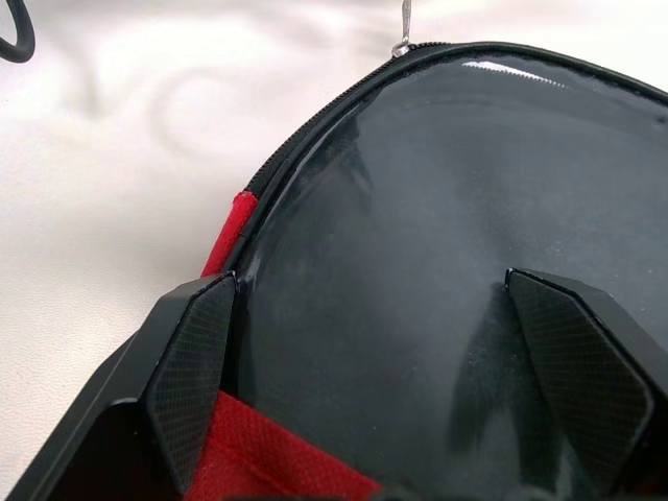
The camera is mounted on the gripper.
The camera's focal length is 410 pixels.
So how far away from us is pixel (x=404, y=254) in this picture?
10.7 centimeters or so.
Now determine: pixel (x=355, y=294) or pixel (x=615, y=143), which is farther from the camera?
Pixel (x=615, y=143) lies farther out.
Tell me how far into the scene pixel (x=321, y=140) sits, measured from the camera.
Depth: 11.8 centimeters.
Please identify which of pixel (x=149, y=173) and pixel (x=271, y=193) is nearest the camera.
Pixel (x=271, y=193).
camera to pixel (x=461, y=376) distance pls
Close to 9.4 centimeters.
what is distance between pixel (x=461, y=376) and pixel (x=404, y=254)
3.3 centimeters
